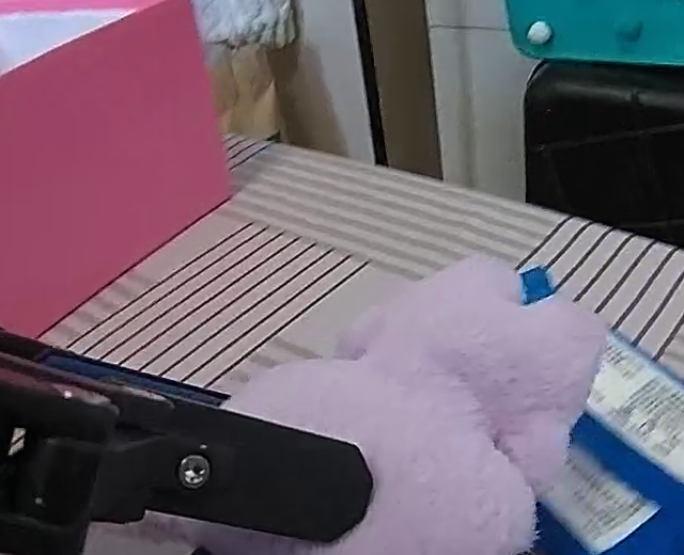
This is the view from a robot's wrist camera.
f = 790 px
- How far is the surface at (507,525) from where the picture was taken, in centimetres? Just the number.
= 13.2
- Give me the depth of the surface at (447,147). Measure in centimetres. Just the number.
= 123.5
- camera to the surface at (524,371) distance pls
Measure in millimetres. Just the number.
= 156
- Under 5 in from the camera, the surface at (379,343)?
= No
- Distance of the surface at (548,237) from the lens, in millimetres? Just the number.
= 336
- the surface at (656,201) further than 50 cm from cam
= Yes
